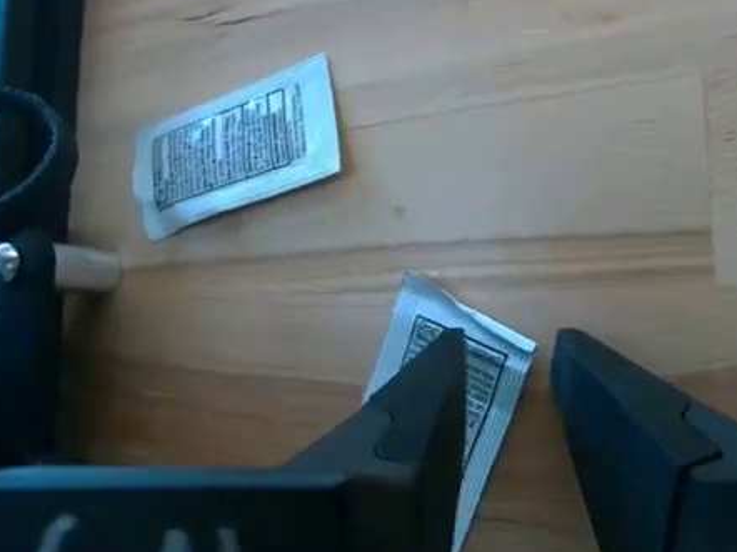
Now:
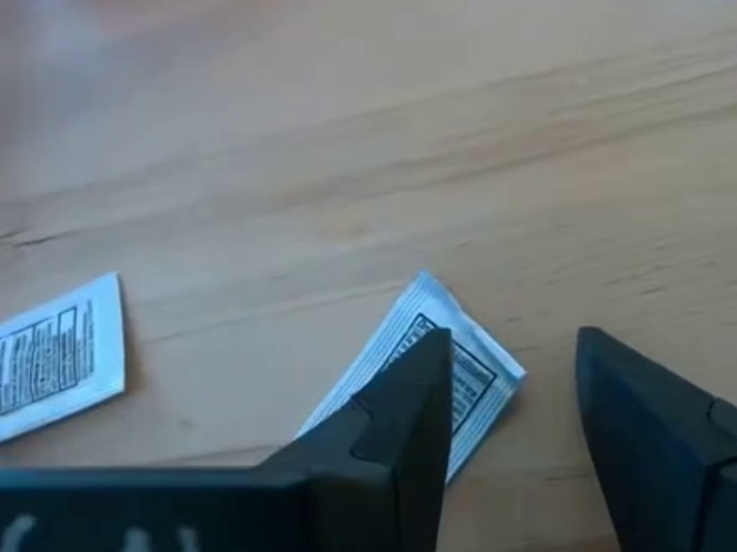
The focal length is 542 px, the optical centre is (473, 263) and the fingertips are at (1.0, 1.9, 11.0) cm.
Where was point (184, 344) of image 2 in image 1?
[399, 131]
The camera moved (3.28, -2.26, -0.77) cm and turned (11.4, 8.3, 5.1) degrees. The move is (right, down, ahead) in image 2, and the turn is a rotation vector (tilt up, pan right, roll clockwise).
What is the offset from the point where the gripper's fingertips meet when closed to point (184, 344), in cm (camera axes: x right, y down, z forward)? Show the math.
Match in image 1: (399, 131)
Lens distortion: small
Corrected for the turn = (399, 131) rotated by (-11.4, -8.3, -5.1) degrees = (313, 250)
Disparity in x = 313 - 184 = 129 px
Pixels from centre = 313 - 473 = -160 px
Depth = (focal length · move right - pixels from centre · move ahead) / disparity = (542 · 3.28 - (-160) · (-0.77)) / 129 = (1777.76 - 123.2) / 129 = 1654.56 / 129 = 12.8 cm
Right of the camera = (x - centre x) · depth / focal length = (184 - 473) · 12.8 / 542 = -6.8 cm
Down from the camera = (y - centre y) · depth / focal length = (344 - 263) · 12.8 / 542 = 1.9 cm
From the fingertips = (right, down, depth) - fingertips = (-6.8, 1.9, 12.8) - (1.0, 1.9, 11.0) = (-7.8, 0.0, 1.8) cm
Would the fingertips close on that exact spot? no
